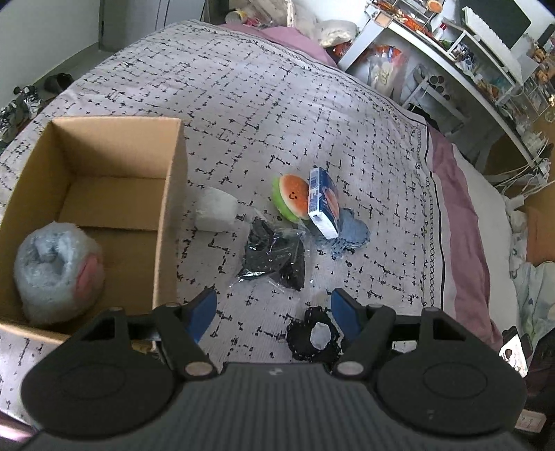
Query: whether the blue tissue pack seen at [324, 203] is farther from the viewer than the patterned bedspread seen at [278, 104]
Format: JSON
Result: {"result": false}
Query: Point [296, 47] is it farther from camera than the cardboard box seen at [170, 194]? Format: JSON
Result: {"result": true}
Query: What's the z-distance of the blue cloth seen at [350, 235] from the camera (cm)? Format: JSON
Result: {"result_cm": 30.2}
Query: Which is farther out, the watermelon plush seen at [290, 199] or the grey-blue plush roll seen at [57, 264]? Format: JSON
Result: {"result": "watermelon plush"}
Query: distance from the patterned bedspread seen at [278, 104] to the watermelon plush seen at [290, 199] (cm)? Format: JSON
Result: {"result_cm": 23.5}
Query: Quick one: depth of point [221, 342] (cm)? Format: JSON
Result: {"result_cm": 22.1}
